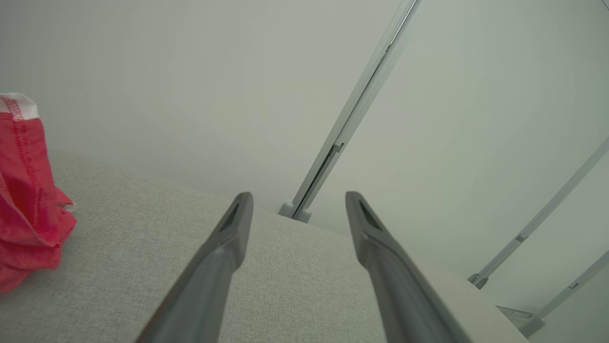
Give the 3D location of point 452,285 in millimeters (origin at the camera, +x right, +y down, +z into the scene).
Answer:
(372, 262, 578)

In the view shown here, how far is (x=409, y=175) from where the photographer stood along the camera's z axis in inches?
32.93

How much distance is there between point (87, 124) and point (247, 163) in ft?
1.45

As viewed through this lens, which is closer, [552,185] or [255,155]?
[255,155]

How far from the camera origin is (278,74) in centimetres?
63.2

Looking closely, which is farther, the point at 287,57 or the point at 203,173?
the point at 203,173

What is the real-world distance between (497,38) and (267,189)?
0.84 meters

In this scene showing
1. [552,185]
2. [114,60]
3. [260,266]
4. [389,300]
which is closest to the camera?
[389,300]

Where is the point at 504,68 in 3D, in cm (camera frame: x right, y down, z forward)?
(62.5, -35.6, 70.3)

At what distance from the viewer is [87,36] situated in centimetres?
52.2

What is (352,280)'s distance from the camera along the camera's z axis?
15.04 inches

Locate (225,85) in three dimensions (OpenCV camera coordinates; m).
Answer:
(-0.215, -0.261, 0.623)

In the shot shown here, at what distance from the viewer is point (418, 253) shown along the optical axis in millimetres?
1026

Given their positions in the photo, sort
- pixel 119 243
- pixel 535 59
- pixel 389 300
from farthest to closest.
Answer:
pixel 535 59 > pixel 119 243 > pixel 389 300

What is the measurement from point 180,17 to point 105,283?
1.971 feet

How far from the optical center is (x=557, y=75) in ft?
2.40

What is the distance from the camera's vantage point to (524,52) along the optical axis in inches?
27.05

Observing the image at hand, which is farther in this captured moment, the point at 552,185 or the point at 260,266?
the point at 552,185

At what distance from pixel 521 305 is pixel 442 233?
3.115 feet

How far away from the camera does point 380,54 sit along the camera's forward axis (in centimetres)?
64.8

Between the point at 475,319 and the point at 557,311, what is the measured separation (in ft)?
2.89

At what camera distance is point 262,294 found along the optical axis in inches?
10.95

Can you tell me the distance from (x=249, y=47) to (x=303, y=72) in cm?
15.2
